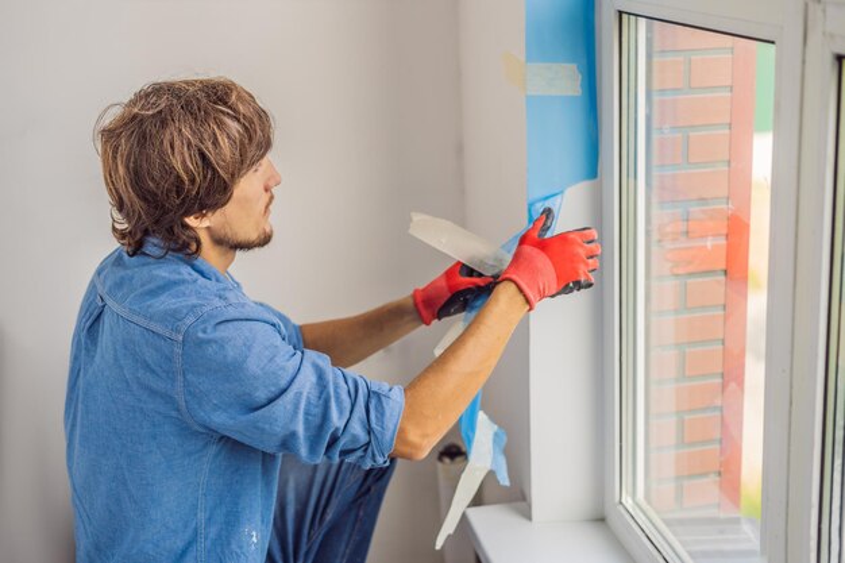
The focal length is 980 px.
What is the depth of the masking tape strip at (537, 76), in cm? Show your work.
Edge pixels: (503, 71), (581, 85)
Actual size ≈ 13.3 cm
Apparent size = √((581 - 503)² + (85 - 71)²) = 79 px
Distance = focal length × actual size / apparent size = 980 × 13.3 / 79 = 165.0 cm
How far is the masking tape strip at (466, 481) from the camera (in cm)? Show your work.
Edge pixels: (485, 413), (438, 550)
Actual size ≈ 27.0 cm
Apparent size = √((485 - 438)² + (550 - 413)²) = 145 px
Distance = focal length × actual size / apparent size = 980 × 27.0 / 145 = 182.5 cm
